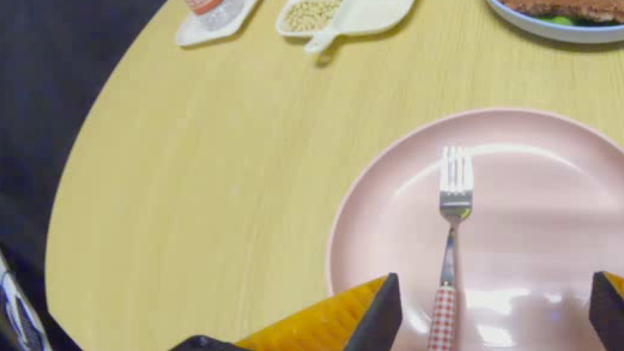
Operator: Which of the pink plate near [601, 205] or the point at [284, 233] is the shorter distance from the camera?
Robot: the pink plate near [601, 205]
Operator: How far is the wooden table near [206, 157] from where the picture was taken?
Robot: 37.6 centimeters
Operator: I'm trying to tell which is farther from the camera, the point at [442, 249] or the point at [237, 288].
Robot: the point at [237, 288]
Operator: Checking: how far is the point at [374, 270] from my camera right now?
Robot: 23.7 centimeters
